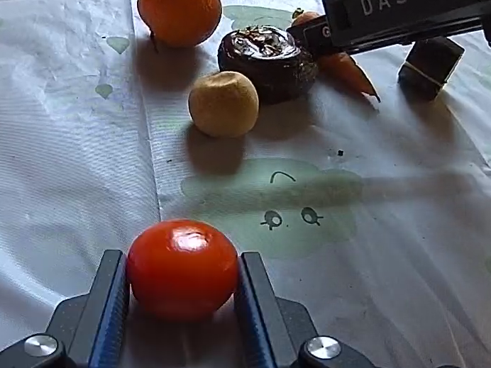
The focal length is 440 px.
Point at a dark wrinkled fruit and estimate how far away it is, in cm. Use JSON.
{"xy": [279, 67], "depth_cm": 17.1}
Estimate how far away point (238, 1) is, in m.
0.244
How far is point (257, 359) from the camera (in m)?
0.081
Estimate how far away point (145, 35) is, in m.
0.206
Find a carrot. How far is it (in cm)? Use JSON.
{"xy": [341, 67], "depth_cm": 20.1}
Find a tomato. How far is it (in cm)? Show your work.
Location: (180, 262)
Edges: (126, 270), (238, 270)
Size in the image = 238 - 126 = 112 px
Real size ≈ 2.9 cm
Depth = focal length * real size / size in the image = 440 * 2.9 / 112 = 11.4 cm
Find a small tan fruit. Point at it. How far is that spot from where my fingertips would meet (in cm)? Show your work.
Where the fingertips would meet: pixel (180, 262), depth ≈ 13.1 cm
Small tan fruit: pixel (223, 99), depth ≈ 15.3 cm
Ahead = object depth - fingertip depth = 15.3 - 13.1 = 2.2 cm
Right of the fingertips ≈ 1.5 cm
Down from the fingertips ≈ -5.2 cm
Straight-line distance = sqrt(ahead^2 + right^2 + down^2) = sqrt(2.2^2 + 1.5^2 + (-5.2)^2) = 5.8 cm
